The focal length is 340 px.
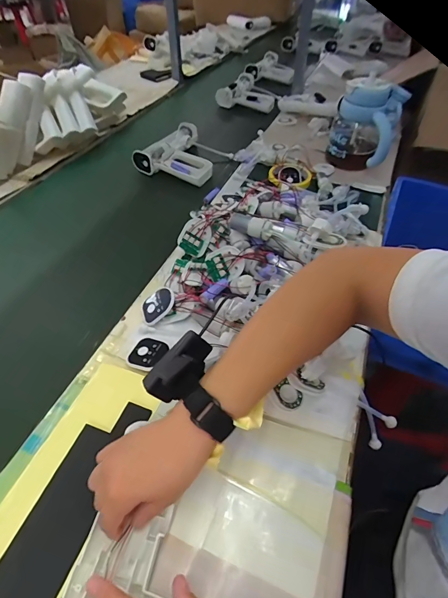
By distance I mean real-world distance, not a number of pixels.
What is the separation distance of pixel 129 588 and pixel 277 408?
0.220m

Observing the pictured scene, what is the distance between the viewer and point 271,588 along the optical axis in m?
0.305

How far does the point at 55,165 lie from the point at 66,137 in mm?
80

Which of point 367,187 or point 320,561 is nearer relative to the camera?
point 320,561

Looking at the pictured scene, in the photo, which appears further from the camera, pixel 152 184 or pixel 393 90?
pixel 152 184

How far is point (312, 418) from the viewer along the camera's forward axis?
41.3 centimetres

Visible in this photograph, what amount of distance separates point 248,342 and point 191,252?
288 mm

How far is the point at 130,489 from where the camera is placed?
0.898 feet

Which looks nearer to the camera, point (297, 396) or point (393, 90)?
point (297, 396)

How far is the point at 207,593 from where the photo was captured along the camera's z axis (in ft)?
0.994

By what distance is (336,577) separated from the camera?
316mm

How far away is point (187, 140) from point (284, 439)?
2.664 feet

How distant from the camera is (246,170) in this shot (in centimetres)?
81.1

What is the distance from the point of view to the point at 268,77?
4.339 feet

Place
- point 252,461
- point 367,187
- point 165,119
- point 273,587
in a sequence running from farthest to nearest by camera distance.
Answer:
point 165,119 > point 367,187 > point 252,461 > point 273,587

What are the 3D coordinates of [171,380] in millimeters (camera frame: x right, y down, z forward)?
(-46, 72, 303)

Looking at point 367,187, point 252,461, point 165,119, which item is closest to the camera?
point 252,461

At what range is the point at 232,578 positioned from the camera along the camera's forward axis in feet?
1.016

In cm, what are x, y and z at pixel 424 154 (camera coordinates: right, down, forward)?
(52.2, -37.4, 89.4)

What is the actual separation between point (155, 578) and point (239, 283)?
0.324 metres

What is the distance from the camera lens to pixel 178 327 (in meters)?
0.493

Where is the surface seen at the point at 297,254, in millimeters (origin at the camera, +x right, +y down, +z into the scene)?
(103, -62, 483)

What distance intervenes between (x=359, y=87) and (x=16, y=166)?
0.804 meters
